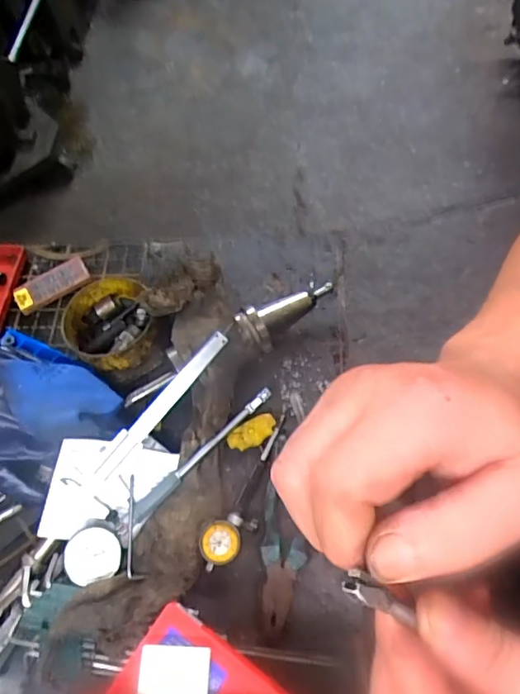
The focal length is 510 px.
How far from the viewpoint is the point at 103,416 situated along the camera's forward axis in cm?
53.2

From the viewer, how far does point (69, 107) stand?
2016 mm

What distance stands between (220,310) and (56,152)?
1552mm

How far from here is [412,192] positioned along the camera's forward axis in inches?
68.12

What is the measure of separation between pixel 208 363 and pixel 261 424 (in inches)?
3.62

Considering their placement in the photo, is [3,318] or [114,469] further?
[3,318]

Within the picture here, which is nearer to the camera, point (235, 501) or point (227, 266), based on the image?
point (235, 501)

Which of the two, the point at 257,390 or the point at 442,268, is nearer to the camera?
the point at 257,390

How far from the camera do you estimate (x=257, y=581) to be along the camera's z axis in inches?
19.61

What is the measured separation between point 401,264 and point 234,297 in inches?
32.73

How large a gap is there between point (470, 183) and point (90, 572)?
152.9 cm

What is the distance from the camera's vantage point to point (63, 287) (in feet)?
2.194

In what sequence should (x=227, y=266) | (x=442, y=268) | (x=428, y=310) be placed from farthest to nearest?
(x=428, y=310), (x=442, y=268), (x=227, y=266)

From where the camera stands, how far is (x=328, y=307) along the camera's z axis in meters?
0.640

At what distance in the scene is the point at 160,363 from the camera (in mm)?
613

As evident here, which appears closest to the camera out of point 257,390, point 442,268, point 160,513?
point 160,513

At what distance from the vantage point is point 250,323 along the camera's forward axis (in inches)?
22.47

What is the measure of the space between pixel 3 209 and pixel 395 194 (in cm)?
133.5

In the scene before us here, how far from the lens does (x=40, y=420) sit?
0.514 meters

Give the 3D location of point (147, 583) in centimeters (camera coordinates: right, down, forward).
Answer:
(-11.2, 23.5, 50.7)

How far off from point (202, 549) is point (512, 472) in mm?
388

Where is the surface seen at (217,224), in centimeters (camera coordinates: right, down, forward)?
(-13.7, -39.6, 164.9)

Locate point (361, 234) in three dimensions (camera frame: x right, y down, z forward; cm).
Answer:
(30.6, -34.1, 154.4)
